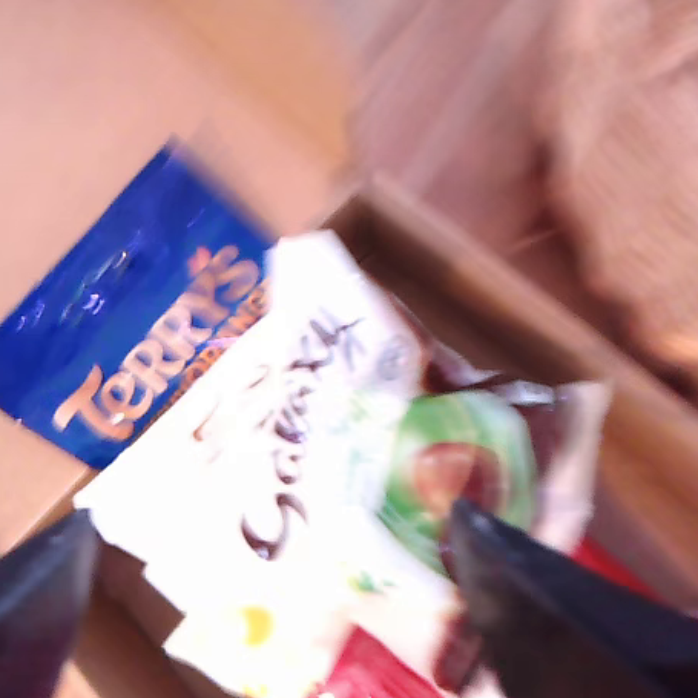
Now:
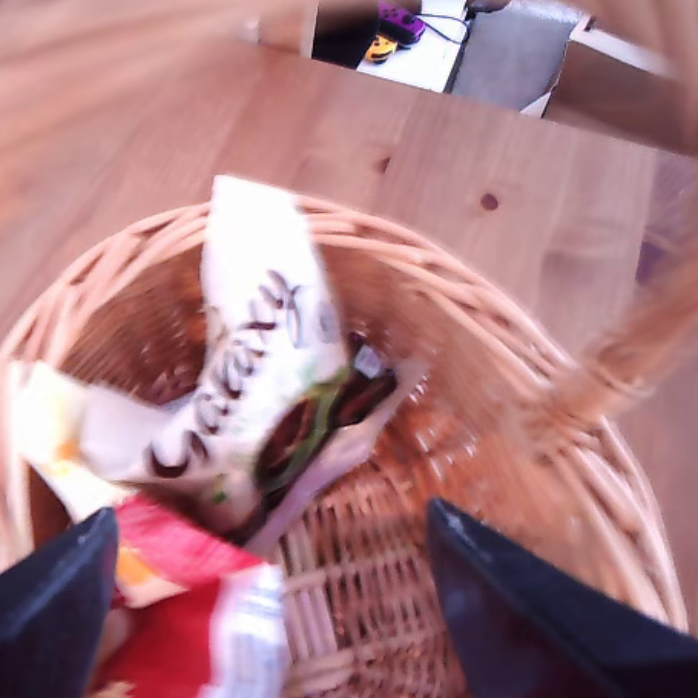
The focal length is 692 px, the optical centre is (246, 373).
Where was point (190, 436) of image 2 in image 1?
moved
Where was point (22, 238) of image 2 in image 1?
out of view
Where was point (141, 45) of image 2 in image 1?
out of view
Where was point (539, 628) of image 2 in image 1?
on the gripper
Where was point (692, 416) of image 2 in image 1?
out of view
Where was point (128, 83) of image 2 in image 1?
out of view
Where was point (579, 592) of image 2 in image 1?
on the gripper
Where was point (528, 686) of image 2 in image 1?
on the gripper
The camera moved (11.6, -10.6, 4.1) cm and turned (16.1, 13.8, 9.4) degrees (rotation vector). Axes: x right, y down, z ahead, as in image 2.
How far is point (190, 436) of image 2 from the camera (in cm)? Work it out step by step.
In image 1: it moved, so can't triangulate
Estimated depth ≈ 20.7 cm
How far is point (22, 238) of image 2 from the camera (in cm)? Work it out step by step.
In image 1: out of view, so can't triangulate
Estimated depth ≈ 37.0 cm
